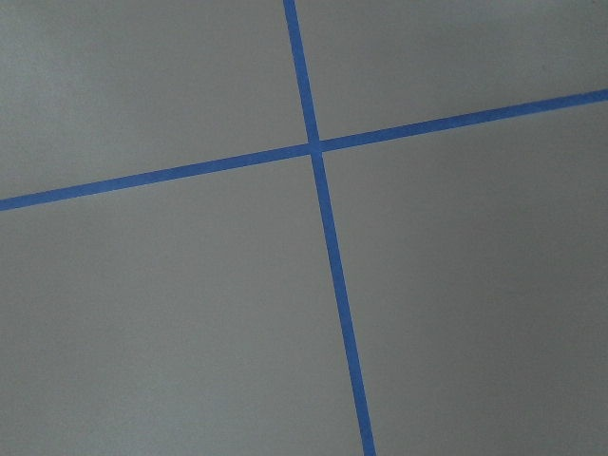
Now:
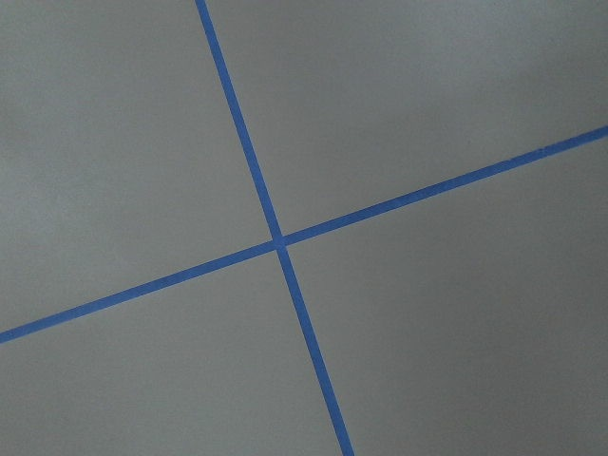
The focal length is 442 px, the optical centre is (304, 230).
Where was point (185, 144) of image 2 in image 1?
[224, 19]
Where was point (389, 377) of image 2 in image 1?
[411, 307]
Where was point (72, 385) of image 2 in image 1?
[73, 266]
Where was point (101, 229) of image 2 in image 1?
[118, 102]
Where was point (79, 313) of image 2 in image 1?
[86, 191]
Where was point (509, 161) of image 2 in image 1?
[585, 94]
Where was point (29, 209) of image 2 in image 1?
[40, 68]
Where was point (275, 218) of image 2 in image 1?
[315, 120]
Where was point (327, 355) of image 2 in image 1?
[348, 275]
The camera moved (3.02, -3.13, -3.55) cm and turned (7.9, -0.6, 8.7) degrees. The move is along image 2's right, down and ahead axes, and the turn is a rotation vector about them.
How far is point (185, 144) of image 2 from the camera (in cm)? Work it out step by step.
Match in image 1: (224, 19)
Lens distortion: small
Without the rotation = (224, 19) rotated by (-7.9, 0.6, -8.7) degrees = (208, 103)
Disparity in y = 103 - 144 = -41 px
Pixels from centre = 103 - 230 = -127 px
Depth = (focal length × move down - pixels from centre × move ahead) / disparity = (442 × (-3.13) - (-127) × (-3.55)) / (-41) = (-1383.46 - 450.85) / (-41) = -1834.31 / (-41) = 44.7 cm
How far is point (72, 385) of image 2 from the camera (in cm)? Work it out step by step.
Match in image 1: (73, 266)
Lens distortion: small
Without the rotation = (73, 266) rotated by (-7.9, 0.6, -8.7) degrees = (86, 363)
Disparity in y = 363 - 385 = -22 px
Pixels from centre = 363 - 230 = 133 px
Depth = (focal length × move down - pixels from centre × move ahead) / disparity = (442 × (-3.13) - 133 × (-3.55)) / (-22) = (-1383.46 - (-472.15)) / (-22) = -911.31 / (-22) = 41.4 cm
